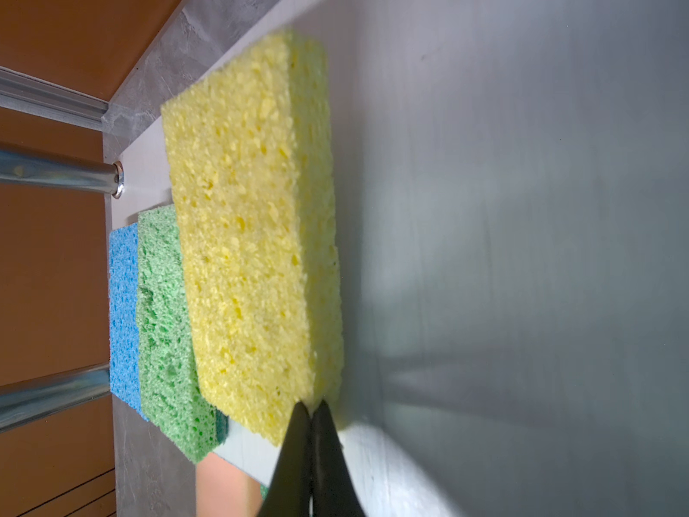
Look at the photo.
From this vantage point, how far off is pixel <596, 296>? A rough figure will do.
Roughly 7 centimetres
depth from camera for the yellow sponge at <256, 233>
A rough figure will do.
Roughly 9 centimetres
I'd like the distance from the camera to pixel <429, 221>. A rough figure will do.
Roughly 9 centimetres
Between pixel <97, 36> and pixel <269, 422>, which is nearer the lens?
Pixel <269, 422>
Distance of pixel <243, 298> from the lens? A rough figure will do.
Roughly 10 centimetres
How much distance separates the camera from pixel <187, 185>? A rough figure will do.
Roughly 10 centimetres
